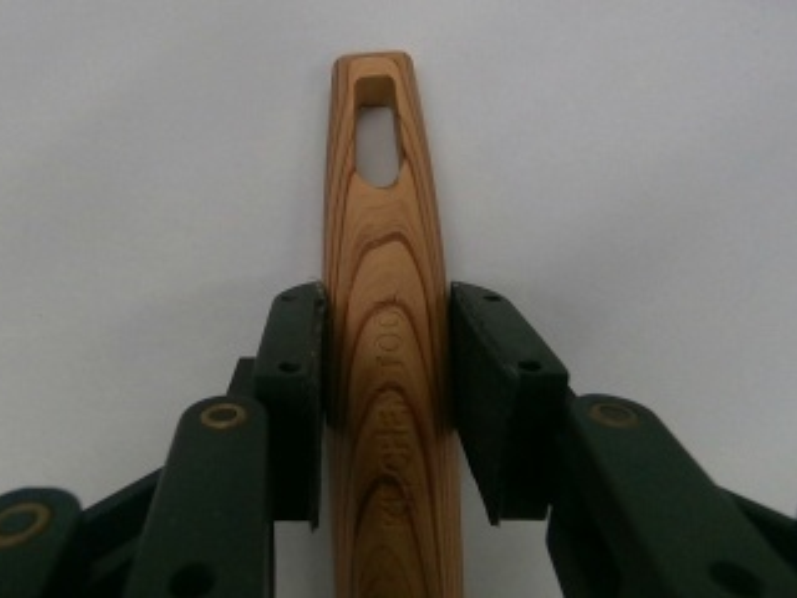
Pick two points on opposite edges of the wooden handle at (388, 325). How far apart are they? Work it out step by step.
True span: about 1.8 cm
Endpoints: (332, 328), (444, 324)
Apparent span = sqrt((444 - 332)^2 + (328 - 324)^2) = 112 px
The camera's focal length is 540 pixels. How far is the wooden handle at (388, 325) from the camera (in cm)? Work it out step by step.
Distance from the camera = focal length * true span / apparent span = 540 * 1.8 / 112 = 8.7 cm
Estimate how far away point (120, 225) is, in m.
0.108
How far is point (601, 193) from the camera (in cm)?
10.6
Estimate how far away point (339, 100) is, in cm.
9.3
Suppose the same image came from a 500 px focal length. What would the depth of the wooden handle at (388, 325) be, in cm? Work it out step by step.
Distance from the camera = focal length * true span / apparent span = 500 * 1.8 / 112 = 8.0 cm
